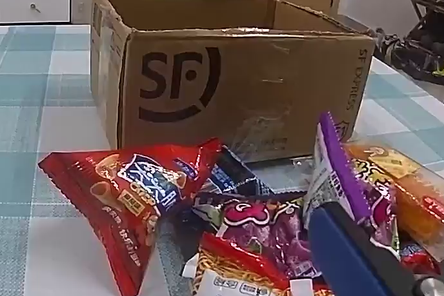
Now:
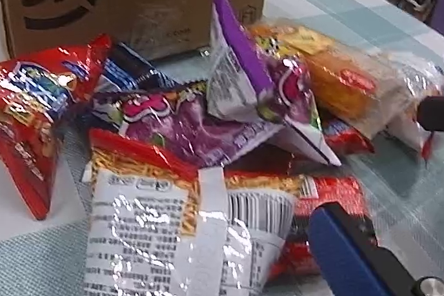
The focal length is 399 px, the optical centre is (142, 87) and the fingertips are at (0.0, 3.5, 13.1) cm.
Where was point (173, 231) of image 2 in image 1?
out of view
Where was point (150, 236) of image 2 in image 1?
out of view
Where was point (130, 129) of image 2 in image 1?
[229, 232]
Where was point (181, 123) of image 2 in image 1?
[277, 233]
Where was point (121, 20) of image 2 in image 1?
[227, 124]
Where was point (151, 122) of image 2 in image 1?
[251, 229]
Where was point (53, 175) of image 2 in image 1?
[147, 262]
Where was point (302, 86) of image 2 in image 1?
[389, 211]
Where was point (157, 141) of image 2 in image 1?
[254, 248]
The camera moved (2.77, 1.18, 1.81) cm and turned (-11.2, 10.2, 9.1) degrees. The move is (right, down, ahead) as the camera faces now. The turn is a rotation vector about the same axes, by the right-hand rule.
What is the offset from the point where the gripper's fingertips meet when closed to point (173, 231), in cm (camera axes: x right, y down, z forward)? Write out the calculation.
Same point in image 1: out of view, so can't triangulate
Depth ≈ 14.5 cm
Right of the camera ≈ 1.2 cm
Down from the camera ≈ 5.5 cm
From the fingertips = (right, down, depth) − fingertips = (1.2, 5.5, 14.5) − (0.0, 3.5, 13.1) = (1.2, 2.0, 1.4) cm
Would closing now pinch that exact spot? no
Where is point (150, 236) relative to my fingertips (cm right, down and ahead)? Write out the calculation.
Same point in image 1: out of view, so can't triangulate
Depth ≈ 14.6 cm
Right of the camera ≈ 0.3 cm
Down from the camera ≈ 5.8 cm
From the fingertips = (right, down, depth) − fingertips = (0.3, 5.8, 14.6) − (0.0, 3.5, 13.1) = (0.3, 2.3, 1.5) cm
Would closing now pinch that exact spot? no
